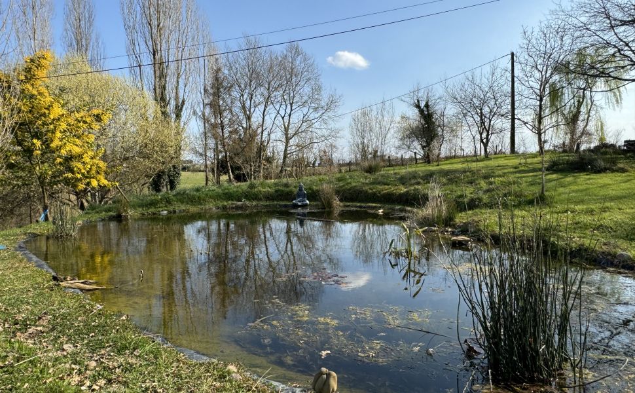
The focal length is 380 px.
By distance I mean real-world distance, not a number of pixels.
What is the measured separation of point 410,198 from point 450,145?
39.0 feet

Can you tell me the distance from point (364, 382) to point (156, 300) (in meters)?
3.03

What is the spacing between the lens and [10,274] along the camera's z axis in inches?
202

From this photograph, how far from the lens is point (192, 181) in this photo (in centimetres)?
2666

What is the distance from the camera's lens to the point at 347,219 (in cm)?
1203

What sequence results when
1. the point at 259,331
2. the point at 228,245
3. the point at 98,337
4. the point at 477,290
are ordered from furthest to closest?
the point at 228,245 → the point at 477,290 → the point at 259,331 → the point at 98,337

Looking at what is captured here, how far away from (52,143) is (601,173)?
50.7 feet

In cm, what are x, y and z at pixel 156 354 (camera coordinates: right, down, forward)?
(-125, 123, 293)

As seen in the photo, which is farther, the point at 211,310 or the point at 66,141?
the point at 66,141

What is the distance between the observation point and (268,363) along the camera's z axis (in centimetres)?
326

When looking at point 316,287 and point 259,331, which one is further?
point 316,287

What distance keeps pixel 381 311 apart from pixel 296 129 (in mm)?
21823

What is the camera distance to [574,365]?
272 cm

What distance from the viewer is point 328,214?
44.0ft

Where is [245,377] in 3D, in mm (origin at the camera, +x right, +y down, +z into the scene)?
(-514, 1298, 2707)

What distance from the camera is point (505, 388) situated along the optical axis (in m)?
2.72

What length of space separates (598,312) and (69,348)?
502 centimetres

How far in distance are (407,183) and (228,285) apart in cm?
1054

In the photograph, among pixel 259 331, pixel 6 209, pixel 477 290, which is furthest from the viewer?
pixel 6 209

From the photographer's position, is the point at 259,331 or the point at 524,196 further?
the point at 524,196

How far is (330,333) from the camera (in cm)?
382

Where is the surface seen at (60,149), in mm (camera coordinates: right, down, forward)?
(-6576, -1215, 9664)

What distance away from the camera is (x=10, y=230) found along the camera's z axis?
9.71 m
